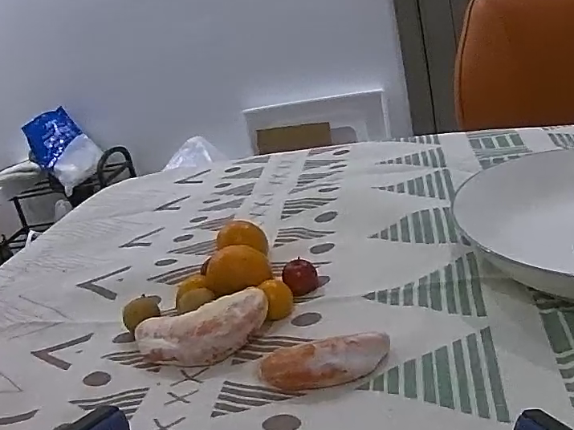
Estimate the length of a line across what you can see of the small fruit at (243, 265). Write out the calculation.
True size: about 4.2 cm
Endpoints: (206, 277), (266, 258)
Size in pixels = sqrt((266 - 206)^2 + (277 - 258)^2) = 63 px
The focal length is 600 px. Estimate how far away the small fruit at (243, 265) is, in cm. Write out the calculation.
Depth = focal length * true size / size in pixels = 600 * 4.2 / 63 = 40.0 cm
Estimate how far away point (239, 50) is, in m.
1.839
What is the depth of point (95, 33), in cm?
188.6
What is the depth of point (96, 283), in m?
0.462
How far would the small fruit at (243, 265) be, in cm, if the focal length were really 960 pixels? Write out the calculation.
Depth = focal length * true size / size in pixels = 960 * 4.2 / 63 = 64.0 cm
